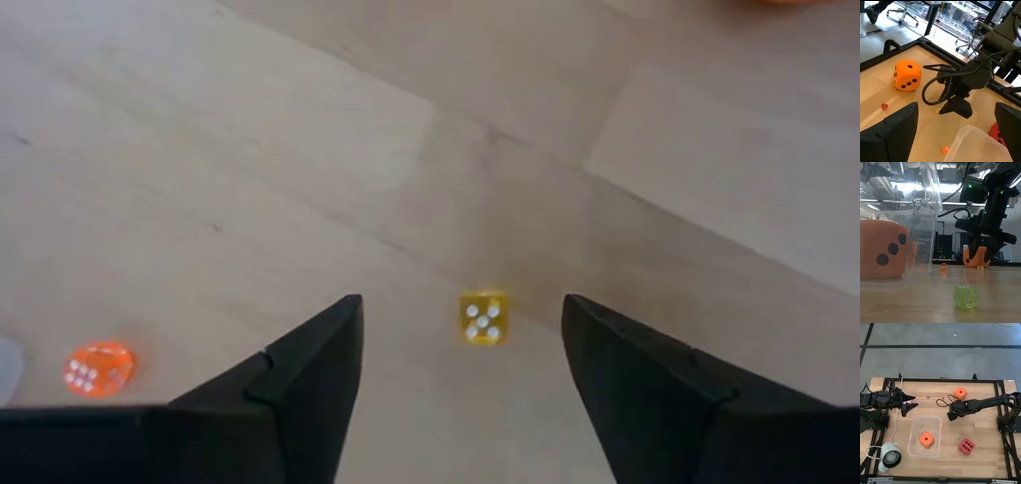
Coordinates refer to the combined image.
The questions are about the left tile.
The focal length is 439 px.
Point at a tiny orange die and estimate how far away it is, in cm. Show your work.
Pixel: (98, 369)
Endpoints: (99, 342), (99, 397)
Apparent span = 397 - 342 = 55 px
True span ≈ 1.9 cm
Distance from the camera = focal length × true span / apparent span = 439 × 1.9 / 55 = 15.2 cm
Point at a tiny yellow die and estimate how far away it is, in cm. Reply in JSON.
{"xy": [483, 319], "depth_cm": 13.5}
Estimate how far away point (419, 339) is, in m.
0.140
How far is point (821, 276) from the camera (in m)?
0.124
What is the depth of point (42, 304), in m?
0.159
